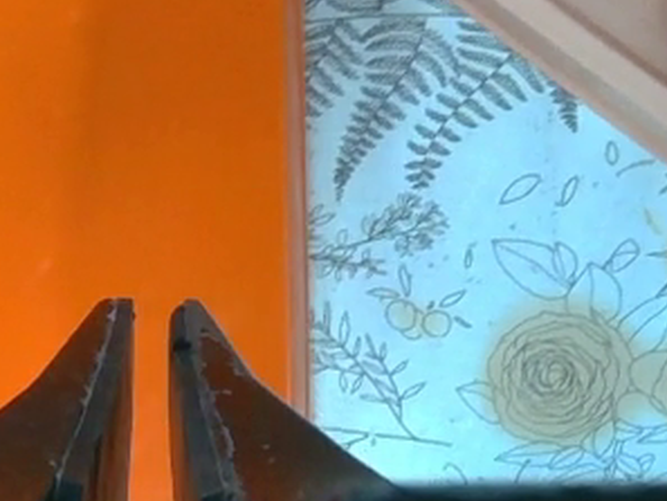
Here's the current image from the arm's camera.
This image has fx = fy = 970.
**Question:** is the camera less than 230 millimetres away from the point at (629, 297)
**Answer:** nope

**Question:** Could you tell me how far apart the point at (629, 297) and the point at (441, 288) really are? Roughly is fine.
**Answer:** 52 millimetres

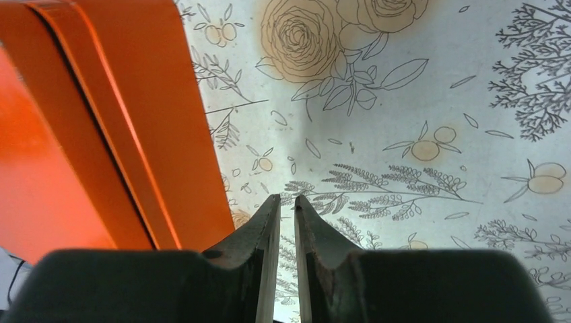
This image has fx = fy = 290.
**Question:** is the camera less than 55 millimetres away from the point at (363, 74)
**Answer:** nope

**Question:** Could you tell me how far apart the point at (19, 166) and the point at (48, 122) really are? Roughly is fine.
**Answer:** 54 millimetres

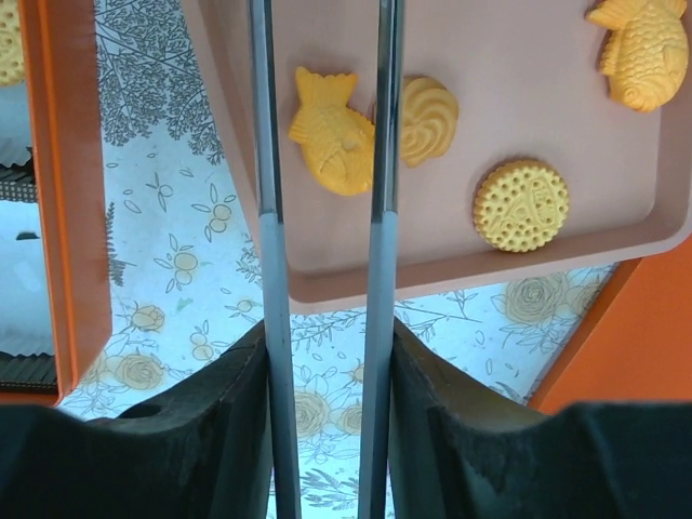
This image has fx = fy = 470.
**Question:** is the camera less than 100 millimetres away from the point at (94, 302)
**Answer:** nope

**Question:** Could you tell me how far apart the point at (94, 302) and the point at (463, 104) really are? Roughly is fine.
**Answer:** 215 millimetres

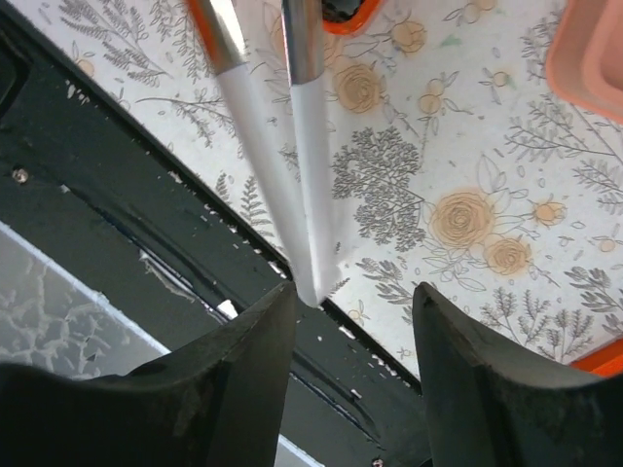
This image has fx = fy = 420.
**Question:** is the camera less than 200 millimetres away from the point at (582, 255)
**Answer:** nope

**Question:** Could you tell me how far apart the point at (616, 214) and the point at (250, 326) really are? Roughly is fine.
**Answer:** 257 millimetres

